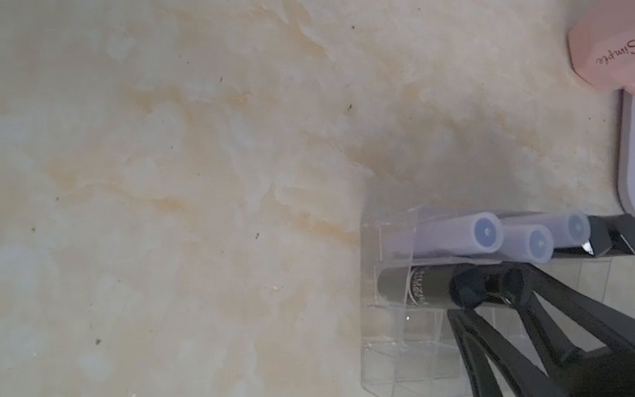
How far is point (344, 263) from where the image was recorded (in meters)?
0.276

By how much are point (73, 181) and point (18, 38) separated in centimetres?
7.6

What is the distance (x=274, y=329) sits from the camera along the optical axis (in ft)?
0.840

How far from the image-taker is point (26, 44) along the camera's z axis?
225mm

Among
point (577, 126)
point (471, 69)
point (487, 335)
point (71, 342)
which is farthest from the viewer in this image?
point (577, 126)

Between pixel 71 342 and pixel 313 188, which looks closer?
pixel 71 342

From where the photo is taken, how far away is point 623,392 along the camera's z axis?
192 mm

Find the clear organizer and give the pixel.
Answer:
(393,368)

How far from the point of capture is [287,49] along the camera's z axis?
27.8 cm

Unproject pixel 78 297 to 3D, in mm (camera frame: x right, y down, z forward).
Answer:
(-120, 46, 223)

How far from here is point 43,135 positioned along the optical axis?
224 mm

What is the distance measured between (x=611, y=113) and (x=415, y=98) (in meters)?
0.198

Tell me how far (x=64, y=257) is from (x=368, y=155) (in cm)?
18.3

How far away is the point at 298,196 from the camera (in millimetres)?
270

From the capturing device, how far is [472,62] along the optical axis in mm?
332

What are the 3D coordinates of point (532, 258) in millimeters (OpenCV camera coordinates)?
(98, 25, 203)

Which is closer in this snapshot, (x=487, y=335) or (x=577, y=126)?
(x=487, y=335)

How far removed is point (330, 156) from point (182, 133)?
0.091m
